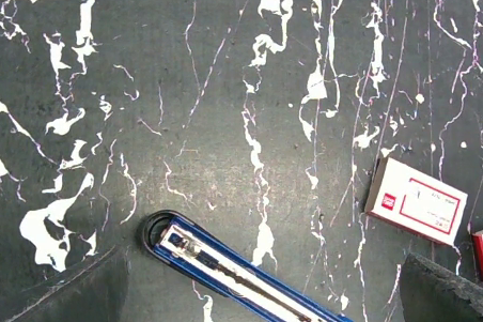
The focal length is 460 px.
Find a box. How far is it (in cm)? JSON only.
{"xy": [416, 200], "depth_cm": 31.4}
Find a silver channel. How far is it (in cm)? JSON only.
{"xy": [282, 302], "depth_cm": 26.9}
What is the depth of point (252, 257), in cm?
29.0
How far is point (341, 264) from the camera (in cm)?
30.8
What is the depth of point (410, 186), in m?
0.313
